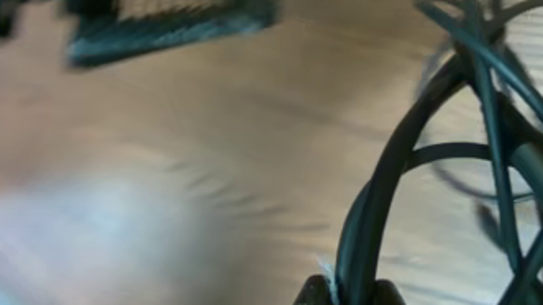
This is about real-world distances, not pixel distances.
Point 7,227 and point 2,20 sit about 65.2 centimeters from each other.
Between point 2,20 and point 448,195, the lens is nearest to point 2,20.
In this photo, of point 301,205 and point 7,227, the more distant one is point 7,227.
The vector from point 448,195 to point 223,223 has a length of 22.8 centimeters.
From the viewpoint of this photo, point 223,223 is 53.0 centimeters away.
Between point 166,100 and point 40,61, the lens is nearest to point 166,100.
